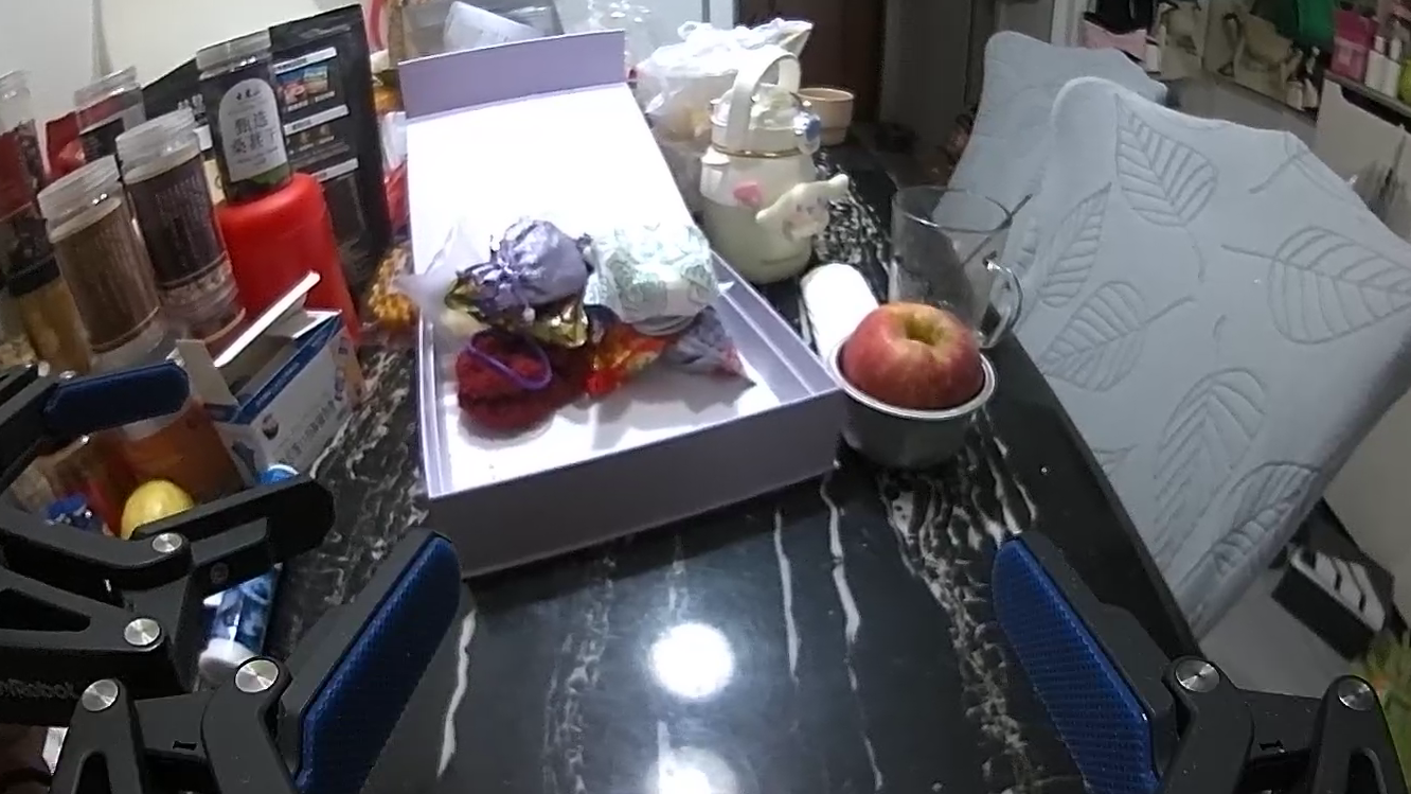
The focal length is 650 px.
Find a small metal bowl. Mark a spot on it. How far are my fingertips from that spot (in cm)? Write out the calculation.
Where the fingertips would meet: pixel (731, 522), depth ~ 12.9 cm
Small metal bowl: pixel (908, 439), depth ~ 34.4 cm
Forward = object depth - fingertip depth = 34.4 - 12.9 = 21.5 cm
Right of the fingertips ~ 9.8 cm
Down from the fingertips ~ 1.6 cm
Total distance = sqrt(forward**2 + right**2 + down**2) = sqrt(21.5**2 + 9.8**2 + 1.6**2) = 23.7 cm
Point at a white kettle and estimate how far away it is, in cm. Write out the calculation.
Pixel: (767, 199)
Opposite edges: (701, 192), (818, 143)
Span in the image = sqrt((818 - 701)**2 + (192 - 143)**2) = 127 px
Real span ~ 10.3 cm
Distance from the camera = focal length * real span / span in the image = 650 * 10.3 / 127 = 52.7 cm
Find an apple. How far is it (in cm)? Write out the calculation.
Pixel: (908, 352)
Opposite edges: (842, 345), (981, 365)
Span in the image = sqrt((981 - 842)**2 + (365 - 345)**2) = 140 px
Real span ~ 7.8 cm
Distance from the camera = focal length * real span / span in the image = 650 * 7.8 / 140 = 36.2 cm
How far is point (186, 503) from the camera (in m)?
0.288
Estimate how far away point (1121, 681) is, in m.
0.068
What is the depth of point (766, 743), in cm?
23.4
